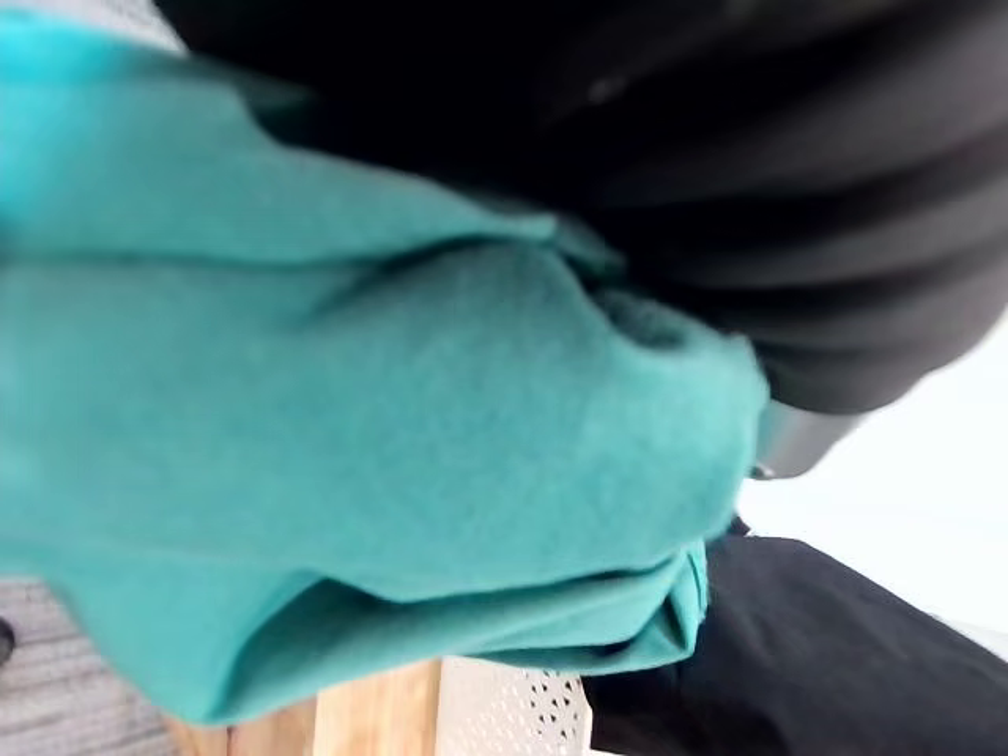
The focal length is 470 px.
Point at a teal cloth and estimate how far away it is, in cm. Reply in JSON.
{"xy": [344, 421], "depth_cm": 5.5}
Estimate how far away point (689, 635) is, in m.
0.079
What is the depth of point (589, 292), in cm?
6.5
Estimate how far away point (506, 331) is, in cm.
5.7
